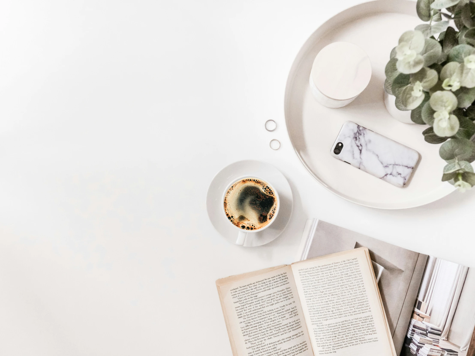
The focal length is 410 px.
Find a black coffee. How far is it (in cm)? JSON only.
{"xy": [250, 203], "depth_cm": 68.3}
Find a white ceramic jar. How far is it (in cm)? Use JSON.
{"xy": [339, 74], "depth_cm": 59.7}
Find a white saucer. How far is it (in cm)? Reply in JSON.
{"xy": [234, 175], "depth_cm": 69.7}
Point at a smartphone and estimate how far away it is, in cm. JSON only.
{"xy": [375, 154], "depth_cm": 64.2}
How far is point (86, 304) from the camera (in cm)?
73.4
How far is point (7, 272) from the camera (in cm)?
74.3
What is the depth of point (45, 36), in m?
0.74
